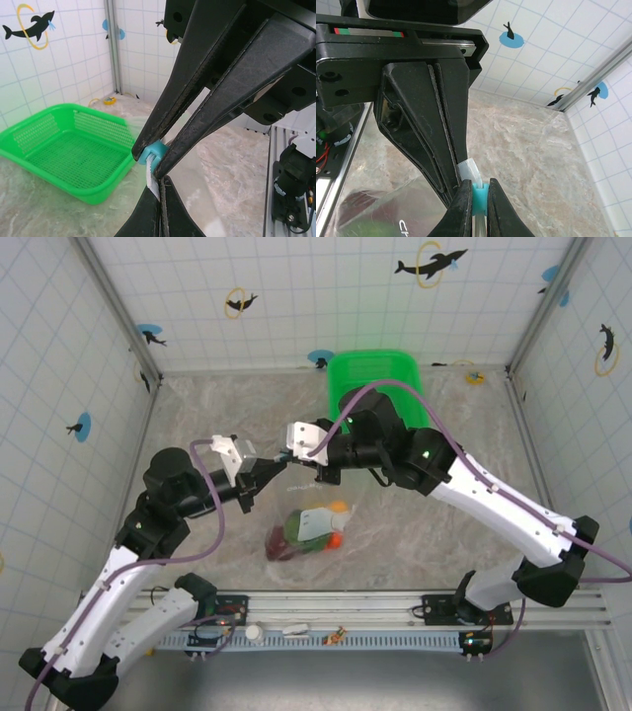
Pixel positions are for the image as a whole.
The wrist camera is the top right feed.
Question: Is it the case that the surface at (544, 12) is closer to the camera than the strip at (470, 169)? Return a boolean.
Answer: false

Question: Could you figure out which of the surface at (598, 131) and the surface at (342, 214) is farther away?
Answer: the surface at (598, 131)

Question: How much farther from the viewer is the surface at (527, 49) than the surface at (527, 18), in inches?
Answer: 3.3 inches

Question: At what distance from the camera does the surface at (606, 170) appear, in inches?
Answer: 25.3 inches

